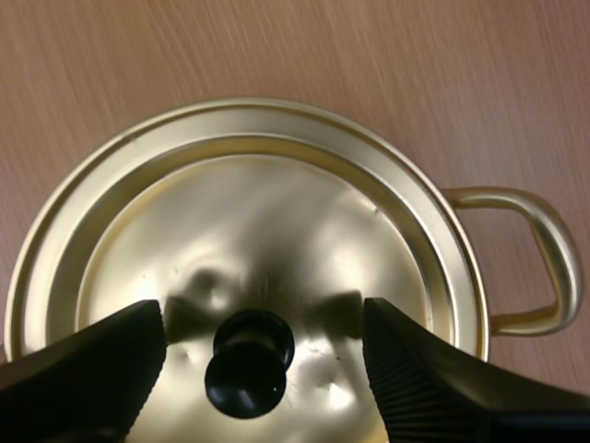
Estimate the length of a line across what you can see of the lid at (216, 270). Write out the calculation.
Physical size ~ 16.8 cm
Edges: (15, 270), (476, 270)
Size in the image = 476 - 15 = 461 px
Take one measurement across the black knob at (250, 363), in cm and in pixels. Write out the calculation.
Physical size ~ 2.0 cm
Edges: (214, 355), (285, 372)
Size in the image = sqrt((285 - 214)**2 + (372 - 355)**2) = 73 px
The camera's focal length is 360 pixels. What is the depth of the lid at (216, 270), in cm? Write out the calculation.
Depth = focal length * physical size / size in the image = 360 * 16.8 / 461 = 13.1 cm
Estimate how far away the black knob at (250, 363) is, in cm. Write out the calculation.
Depth = focal length * physical size / size in the image = 360 * 2.0 / 73 = 9.9 cm
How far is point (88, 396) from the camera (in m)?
0.081
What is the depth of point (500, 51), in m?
0.195
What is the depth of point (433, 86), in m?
0.196
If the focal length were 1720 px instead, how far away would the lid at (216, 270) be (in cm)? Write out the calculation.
Depth = focal length * physical size / size in the image = 1720 * 16.8 / 461 = 62.7 cm
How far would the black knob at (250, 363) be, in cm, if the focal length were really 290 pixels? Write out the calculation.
Depth = focal length * physical size / size in the image = 290 * 2.0 / 73 = 7.9 cm
